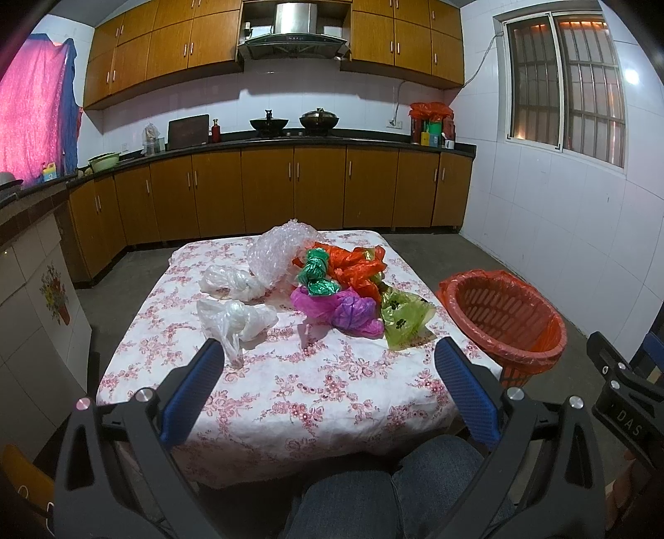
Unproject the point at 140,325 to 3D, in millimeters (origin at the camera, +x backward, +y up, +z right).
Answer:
(-341, -94, -325)

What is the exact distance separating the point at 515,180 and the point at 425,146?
30.34 inches

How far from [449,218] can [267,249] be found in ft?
6.986

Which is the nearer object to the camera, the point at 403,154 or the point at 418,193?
the point at 403,154

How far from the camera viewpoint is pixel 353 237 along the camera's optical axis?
69.2 centimetres

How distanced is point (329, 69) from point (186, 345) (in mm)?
2478

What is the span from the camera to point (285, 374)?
0.963 ft

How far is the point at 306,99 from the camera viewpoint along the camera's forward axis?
6.315 feet

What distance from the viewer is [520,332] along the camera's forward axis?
47.9 cm

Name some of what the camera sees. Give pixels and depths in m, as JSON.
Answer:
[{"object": "yellow-green bag", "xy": [402, 316], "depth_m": 0.356}, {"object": "white bag", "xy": [234, 319], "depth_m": 0.324}, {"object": "purple-pink bag", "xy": [344, 311], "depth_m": 0.356}, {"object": "floral cloth", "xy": [316, 382], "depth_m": 0.285}, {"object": "dark counter", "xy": [290, 139], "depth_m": 1.610}]

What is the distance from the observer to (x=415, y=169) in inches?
73.26

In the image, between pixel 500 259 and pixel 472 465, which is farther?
pixel 500 259

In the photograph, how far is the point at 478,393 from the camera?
0.072m

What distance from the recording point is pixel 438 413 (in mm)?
263

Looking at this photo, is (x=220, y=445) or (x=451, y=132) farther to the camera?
(x=451, y=132)

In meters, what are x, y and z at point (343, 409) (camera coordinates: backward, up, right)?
(-0.252, -0.153, 0.014)

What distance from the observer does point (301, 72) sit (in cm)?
178.8

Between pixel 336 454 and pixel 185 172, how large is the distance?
1.935m
